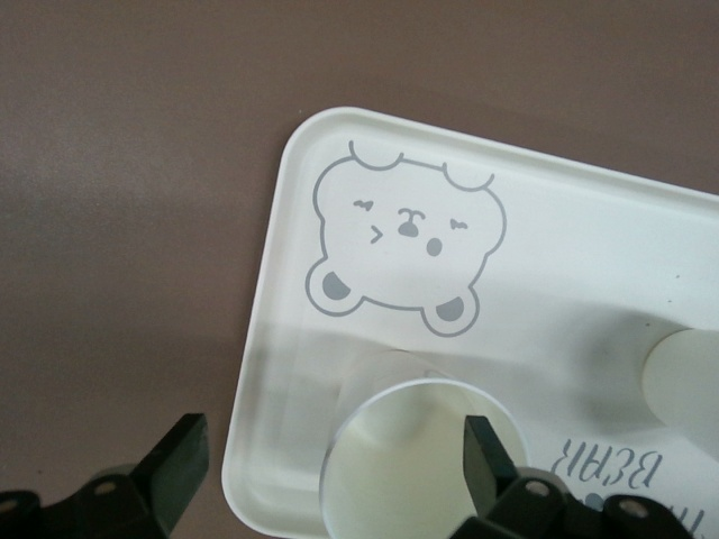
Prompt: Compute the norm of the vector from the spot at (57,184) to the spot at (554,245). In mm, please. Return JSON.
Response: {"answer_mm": 258}

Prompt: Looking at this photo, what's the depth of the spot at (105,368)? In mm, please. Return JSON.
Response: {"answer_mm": 222}

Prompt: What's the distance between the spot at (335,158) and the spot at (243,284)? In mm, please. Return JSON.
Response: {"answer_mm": 80}

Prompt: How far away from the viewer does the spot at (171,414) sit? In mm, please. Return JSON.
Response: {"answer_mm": 226}

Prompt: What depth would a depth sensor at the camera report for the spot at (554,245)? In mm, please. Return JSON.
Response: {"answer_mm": 236}

